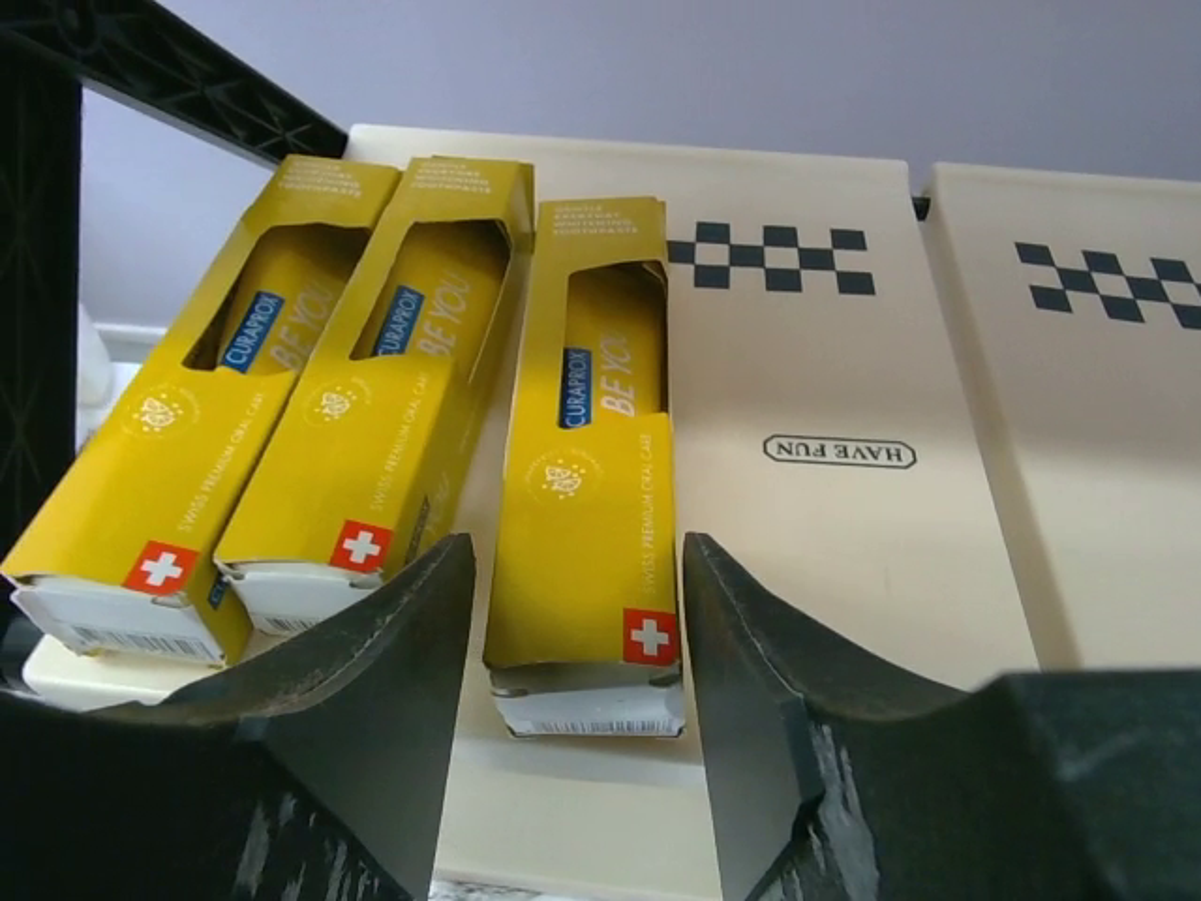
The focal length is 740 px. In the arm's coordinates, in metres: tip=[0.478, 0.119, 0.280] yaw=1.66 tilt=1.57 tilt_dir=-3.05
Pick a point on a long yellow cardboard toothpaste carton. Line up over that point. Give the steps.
Long yellow cardboard toothpaste carton: pixel (109, 567)
Where the gripper would land: (575, 551)
Error right in the image ~ -0.087 m
Error up in the image ~ -0.009 m
Image right, in the arm's axes = (cos(yaw), sin(yaw)) = (cos(1.66), sin(1.66)) = (-0.089, 0.996)
Image up, in the arm's axes = (-sin(yaw), cos(yaw)) = (-0.996, -0.089)
Move = error right * image right + error up * image up = -0.087 * (-0.089, 0.996) + (-0.009) * (-0.996, -0.089) = (0.017, -0.086) m
Target = tip + move = (0.478, 0.119) + (0.017, -0.086) = (0.495, 0.033) m
Length of the move = sqrt(0.017**2 + (-0.086)**2) = 0.088 m
Lined up before the move (within 0.02 m)? 0.088 >= 0.02, so no
